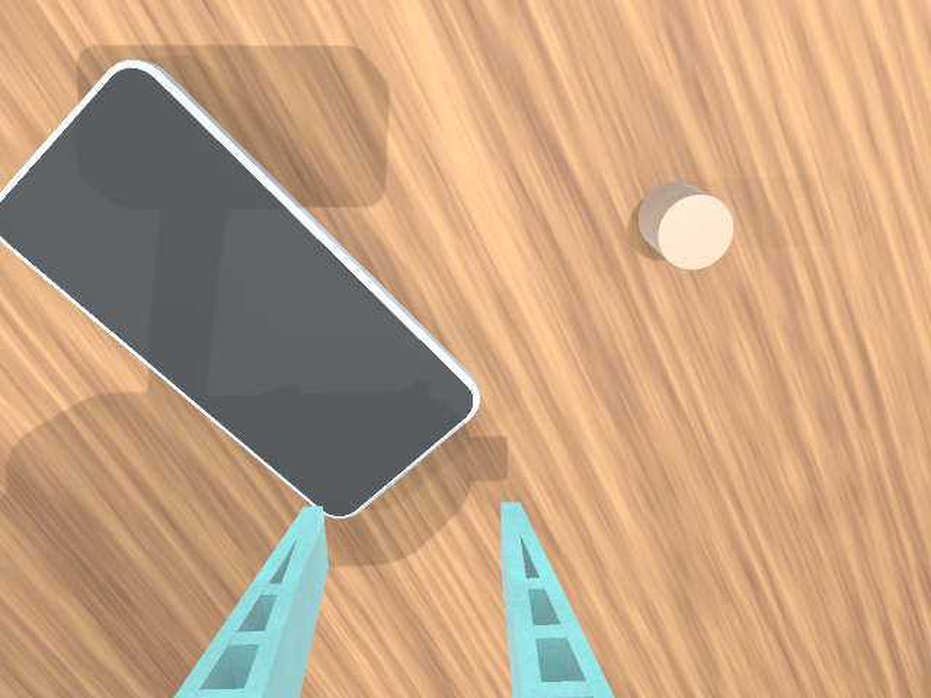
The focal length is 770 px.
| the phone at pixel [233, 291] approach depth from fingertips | 3.9 inches |
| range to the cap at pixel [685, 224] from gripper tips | 4.8 inches |
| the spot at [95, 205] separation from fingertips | 5.8 inches |
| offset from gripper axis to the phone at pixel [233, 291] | 2.4 inches to the left, then 0.8 inches up |
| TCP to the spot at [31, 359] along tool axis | 4.2 inches |
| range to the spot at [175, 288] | 9.3 inches |
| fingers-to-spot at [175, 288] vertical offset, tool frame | 0.9 inches up |
